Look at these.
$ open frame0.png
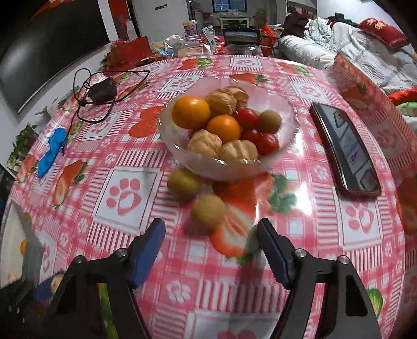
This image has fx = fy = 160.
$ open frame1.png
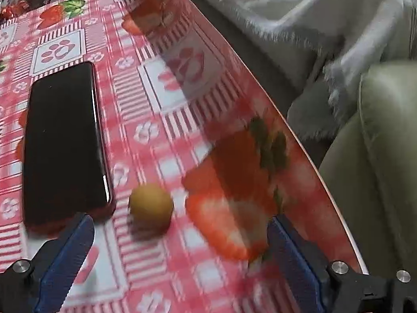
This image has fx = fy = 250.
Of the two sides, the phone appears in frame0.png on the right.
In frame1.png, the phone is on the left.
